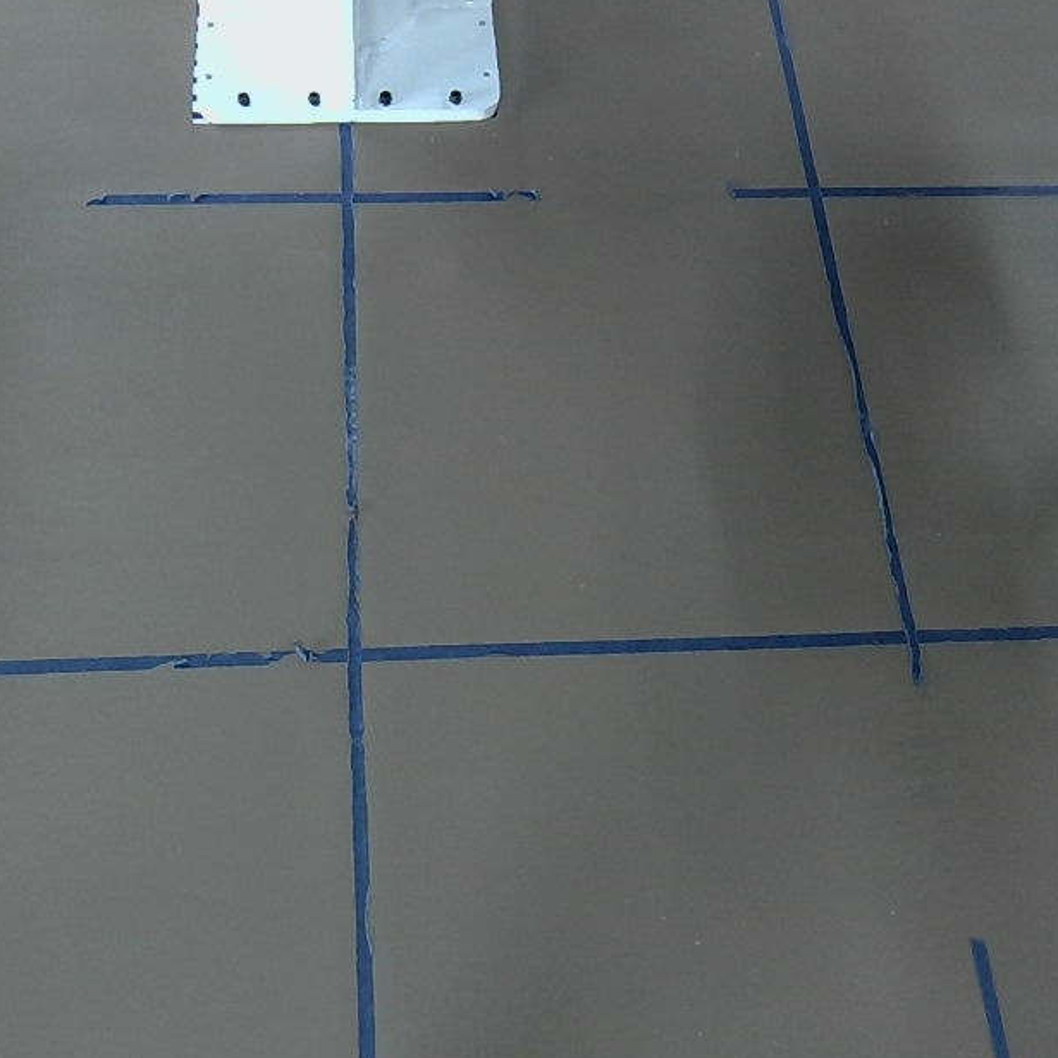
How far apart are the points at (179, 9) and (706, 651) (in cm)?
72.8
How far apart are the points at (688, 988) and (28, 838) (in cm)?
43.4
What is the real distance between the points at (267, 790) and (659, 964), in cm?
27.5
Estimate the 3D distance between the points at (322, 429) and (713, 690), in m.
0.34
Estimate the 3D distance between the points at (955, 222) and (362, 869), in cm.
72.5
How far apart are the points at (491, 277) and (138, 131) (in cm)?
32.9
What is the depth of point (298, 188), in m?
0.99
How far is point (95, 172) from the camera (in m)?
0.99
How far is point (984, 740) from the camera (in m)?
0.83
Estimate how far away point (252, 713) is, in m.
0.81
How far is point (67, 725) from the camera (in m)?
0.81
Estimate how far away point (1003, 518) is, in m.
0.90
